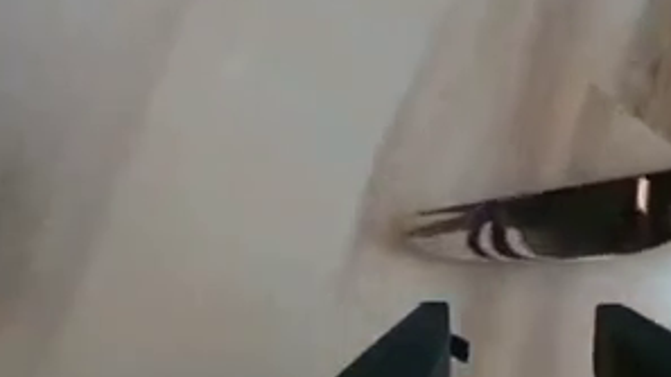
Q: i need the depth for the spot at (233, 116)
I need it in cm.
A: About 13.8 centimetres
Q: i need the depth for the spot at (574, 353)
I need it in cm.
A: About 16.9 centimetres
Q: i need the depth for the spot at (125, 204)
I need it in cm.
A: About 12.9 centimetres
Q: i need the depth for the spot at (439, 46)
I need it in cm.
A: About 15.7 centimetres
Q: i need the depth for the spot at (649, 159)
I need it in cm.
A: About 18.3 centimetres
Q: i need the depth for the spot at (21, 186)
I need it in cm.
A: About 12.3 centimetres
